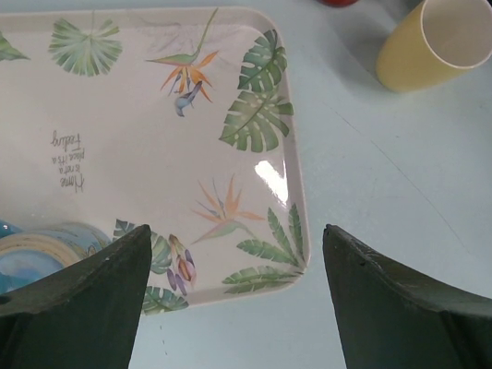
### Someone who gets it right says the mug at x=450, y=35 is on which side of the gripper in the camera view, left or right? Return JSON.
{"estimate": "right"}

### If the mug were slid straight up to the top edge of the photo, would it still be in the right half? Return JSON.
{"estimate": "yes"}

